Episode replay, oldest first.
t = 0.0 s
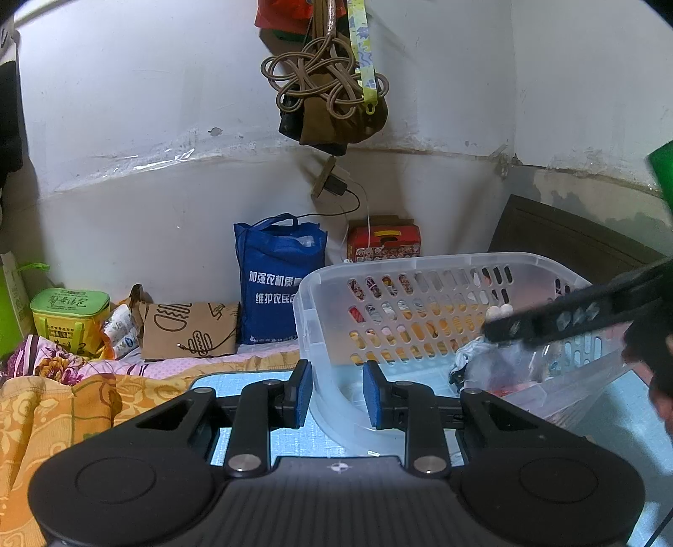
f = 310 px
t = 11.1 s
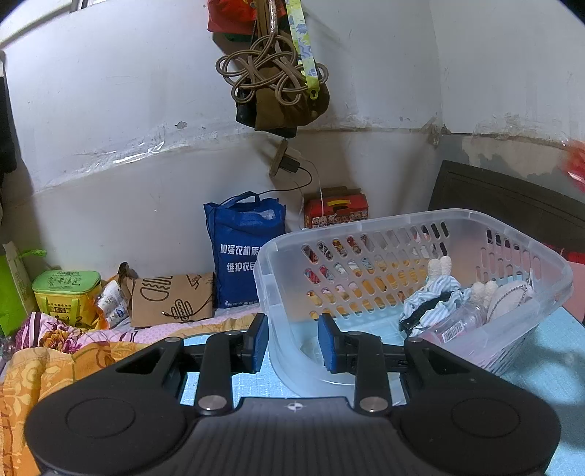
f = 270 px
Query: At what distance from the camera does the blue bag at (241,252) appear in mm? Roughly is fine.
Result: 867 mm
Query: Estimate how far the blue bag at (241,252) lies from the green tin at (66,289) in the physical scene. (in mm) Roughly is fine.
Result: 638 mm
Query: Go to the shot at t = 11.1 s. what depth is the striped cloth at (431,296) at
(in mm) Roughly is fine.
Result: 278 mm
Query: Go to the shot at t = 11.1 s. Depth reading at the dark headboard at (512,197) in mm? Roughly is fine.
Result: 816 mm
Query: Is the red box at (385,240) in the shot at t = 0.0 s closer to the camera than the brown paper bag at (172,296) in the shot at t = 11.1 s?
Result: no
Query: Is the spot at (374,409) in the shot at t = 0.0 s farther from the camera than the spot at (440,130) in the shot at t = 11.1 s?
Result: no
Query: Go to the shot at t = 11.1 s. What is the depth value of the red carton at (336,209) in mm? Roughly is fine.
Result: 1055 mm
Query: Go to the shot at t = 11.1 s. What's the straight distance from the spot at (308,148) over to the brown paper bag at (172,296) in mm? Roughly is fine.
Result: 734 mm
